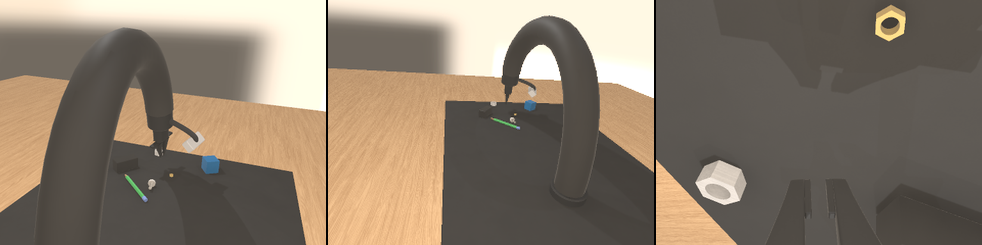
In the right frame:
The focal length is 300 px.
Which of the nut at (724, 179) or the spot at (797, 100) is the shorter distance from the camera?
The spot at (797, 100)

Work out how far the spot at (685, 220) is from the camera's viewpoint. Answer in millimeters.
2378 millimeters

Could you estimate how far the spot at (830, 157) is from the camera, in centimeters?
16.4 centimeters

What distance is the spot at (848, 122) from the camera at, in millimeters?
144 millimeters

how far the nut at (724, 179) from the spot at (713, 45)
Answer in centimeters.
8.4 centimeters

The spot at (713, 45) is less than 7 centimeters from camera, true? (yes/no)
No

